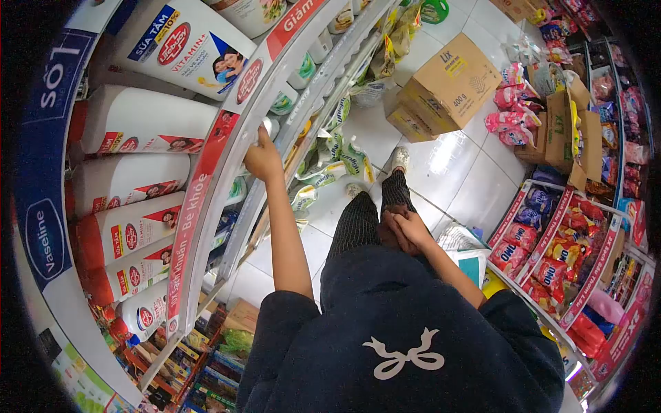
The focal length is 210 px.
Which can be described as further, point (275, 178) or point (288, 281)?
point (275, 178)

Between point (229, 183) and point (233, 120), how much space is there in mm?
115

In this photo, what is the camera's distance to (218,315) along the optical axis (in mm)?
1284

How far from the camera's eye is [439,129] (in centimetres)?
75.4

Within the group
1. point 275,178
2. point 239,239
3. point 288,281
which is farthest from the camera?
point 239,239

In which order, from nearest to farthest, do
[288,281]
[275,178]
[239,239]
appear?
[288,281] < [275,178] < [239,239]

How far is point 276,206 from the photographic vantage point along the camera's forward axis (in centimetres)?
34.6

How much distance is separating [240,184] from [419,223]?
480 mm

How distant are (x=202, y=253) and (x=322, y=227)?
3.075 feet

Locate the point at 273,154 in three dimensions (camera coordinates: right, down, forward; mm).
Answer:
(-112, -92, 353)

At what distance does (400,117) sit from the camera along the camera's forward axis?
3.068 feet

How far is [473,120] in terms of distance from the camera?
1.13 metres

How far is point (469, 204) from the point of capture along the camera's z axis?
122.7cm

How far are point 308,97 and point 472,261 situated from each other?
1181 millimetres

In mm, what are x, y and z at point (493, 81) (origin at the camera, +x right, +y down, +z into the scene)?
(607, -495, 554)

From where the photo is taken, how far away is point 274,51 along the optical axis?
0.23 m

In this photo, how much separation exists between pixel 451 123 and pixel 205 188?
763mm

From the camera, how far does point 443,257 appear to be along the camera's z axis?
400mm

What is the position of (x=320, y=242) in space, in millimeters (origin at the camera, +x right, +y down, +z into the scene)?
(-105, 205, 1260)

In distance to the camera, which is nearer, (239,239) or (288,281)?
(288,281)

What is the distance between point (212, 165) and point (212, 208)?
8.1cm

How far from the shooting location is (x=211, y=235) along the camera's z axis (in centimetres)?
35.4
